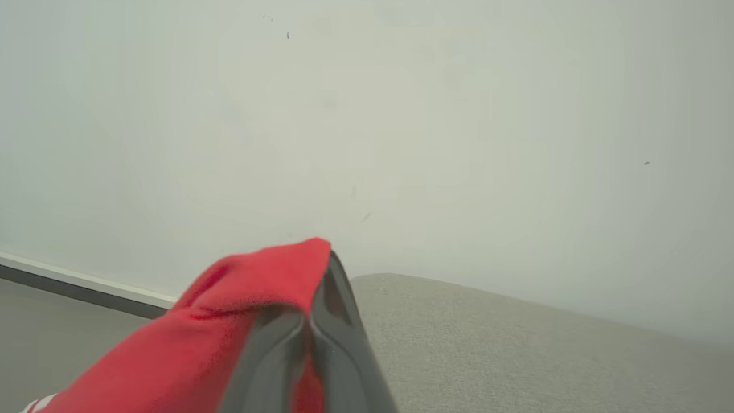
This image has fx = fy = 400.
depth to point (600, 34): 56.6 centimetres
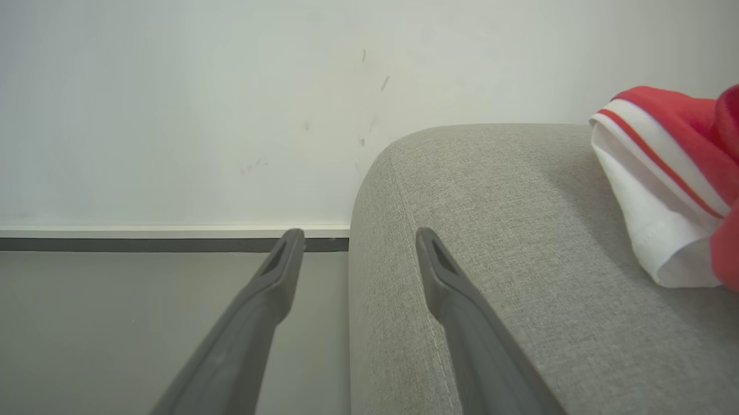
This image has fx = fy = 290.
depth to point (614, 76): 40.8 centimetres
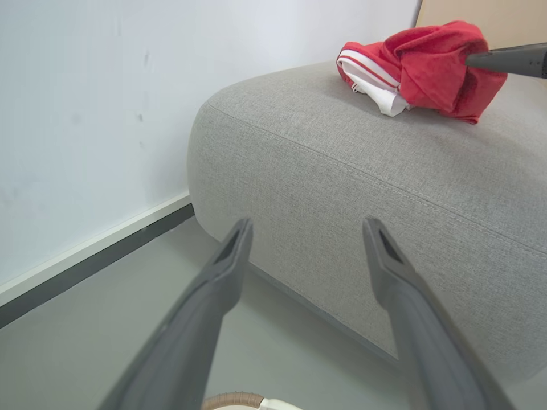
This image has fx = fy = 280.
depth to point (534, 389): 39.8 centimetres
